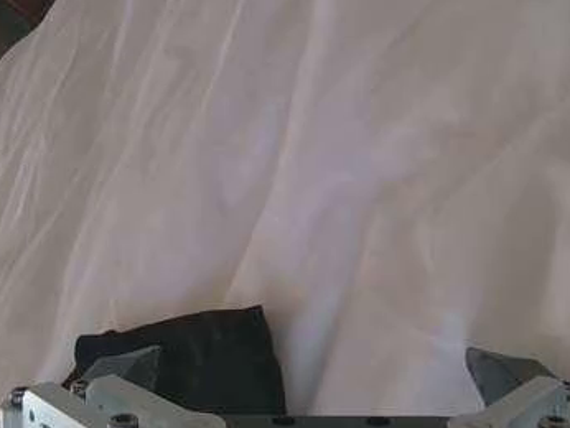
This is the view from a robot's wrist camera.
Tell me how far into the scene the spot at pixel <219, 150> sits, measured from the camera. Answer in a sentence.
=> From the lens, the spot at pixel <219, 150> is about 43.8 cm away.
what is distance of the spot at pixel <68, 334> to the camera
Answer in a sentence.
=> In this image, the depth of the spot at pixel <68, 334> is roughly 45.8 cm.
Please determine how far apart the spot at pixel <219, 262> and the spot at pixel <224, 321> are. Answer in a sentence.
=> The spot at pixel <224, 321> lies at a distance from the spot at pixel <219, 262> of about 7.0 cm.
Of the two, the spot at pixel <142, 295> and the spot at pixel <68, 214>, which one is farther back? Answer in a sentence.
=> Checking the spot at pixel <142, 295> against the spot at pixel <68, 214>, the farther from the camera turns out to be the spot at pixel <68, 214>.
How much distance separates the camera from the spot at pixel <224, 321>? Answer in a sentence.
=> In camera coordinates, the spot at pixel <224, 321> has a depth of 31.8 cm.
Estimate the camera's range to the spot at pixel <219, 262>. Answer in a sentence.
=> The camera is separated from the spot at pixel <219, 262> by 38.3 cm.
What is the depth value of the spot at pixel <368, 232>? Answer in a sentence.
=> The range from the camera to the spot at pixel <368, 232> is 30.6 cm.
